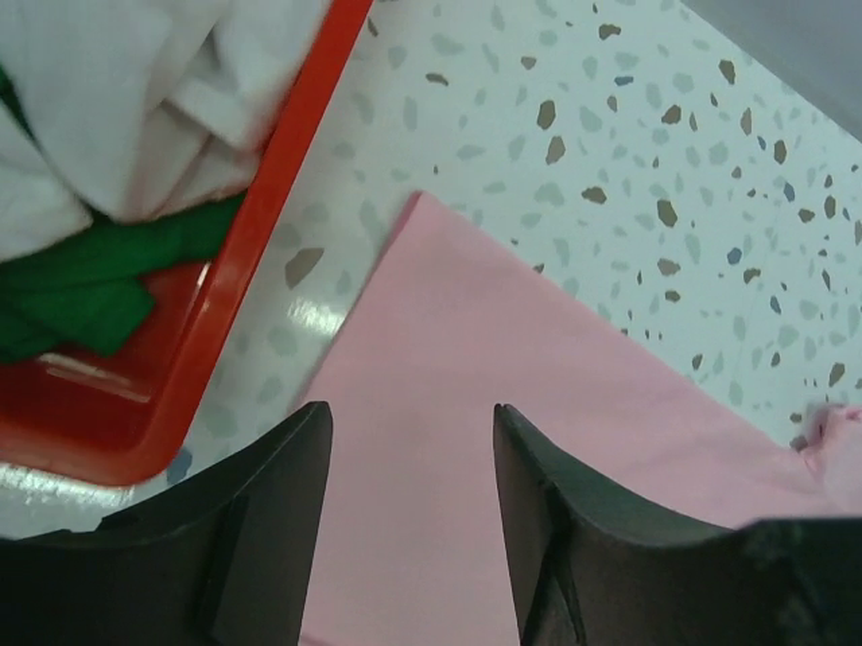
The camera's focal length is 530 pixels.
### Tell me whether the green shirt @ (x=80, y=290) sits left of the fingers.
yep

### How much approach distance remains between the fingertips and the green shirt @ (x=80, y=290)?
7.5 cm

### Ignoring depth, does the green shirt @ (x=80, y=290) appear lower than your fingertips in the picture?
nope

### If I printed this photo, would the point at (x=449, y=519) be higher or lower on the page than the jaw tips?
lower

